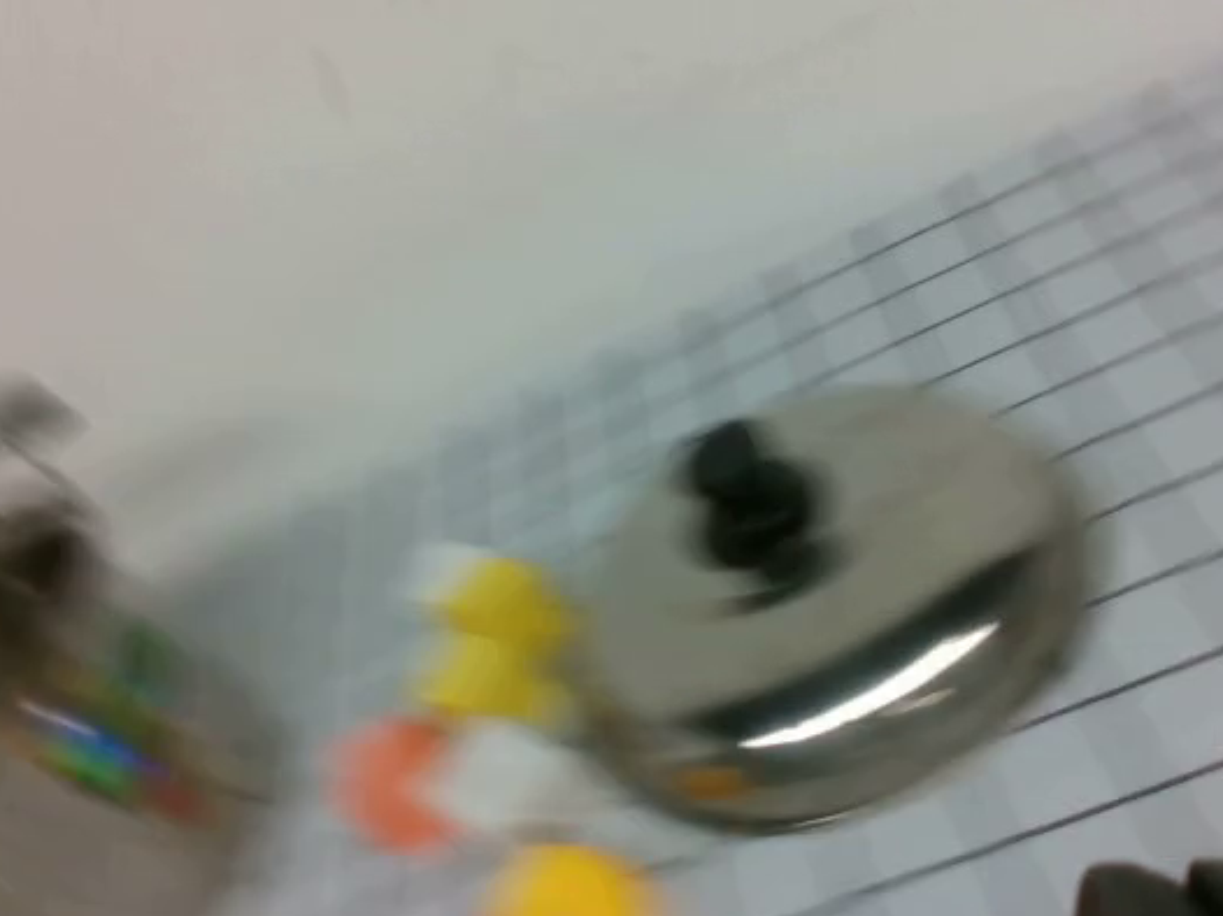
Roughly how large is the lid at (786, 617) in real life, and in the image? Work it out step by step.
Physical size: about 19.5 cm
Endpoints: (586, 687), (1078, 516)
Size in the image = sqrt((1078 - 586)^2 + (687 - 516)^2) = 521 px
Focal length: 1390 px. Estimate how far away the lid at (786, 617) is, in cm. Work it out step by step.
Distance from the camera = focal length * physical size / size in the image = 1390 * 19.5 / 521 = 52.0 cm
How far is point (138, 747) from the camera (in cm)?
56.2
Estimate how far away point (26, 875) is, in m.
0.53
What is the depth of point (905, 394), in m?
0.59
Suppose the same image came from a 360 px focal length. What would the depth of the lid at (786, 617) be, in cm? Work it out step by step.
Distance from the camera = focal length * physical size / size in the image = 360 * 19.5 / 521 = 13.5 cm
